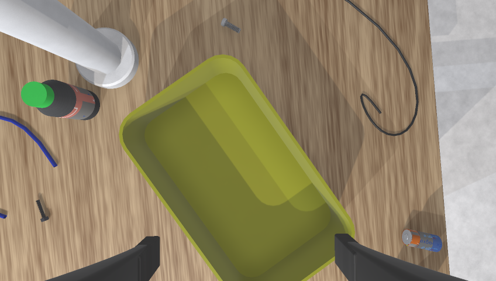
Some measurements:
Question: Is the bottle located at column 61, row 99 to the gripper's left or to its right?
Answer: left

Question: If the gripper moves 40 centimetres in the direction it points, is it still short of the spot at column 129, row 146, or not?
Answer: No.

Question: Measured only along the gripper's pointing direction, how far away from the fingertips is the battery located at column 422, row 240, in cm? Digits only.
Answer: 26.2

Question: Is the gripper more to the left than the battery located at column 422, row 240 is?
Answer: Yes.

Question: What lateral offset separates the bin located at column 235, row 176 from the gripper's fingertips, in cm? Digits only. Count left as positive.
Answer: 1.8

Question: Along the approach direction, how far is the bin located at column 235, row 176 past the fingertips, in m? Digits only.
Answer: 0.273

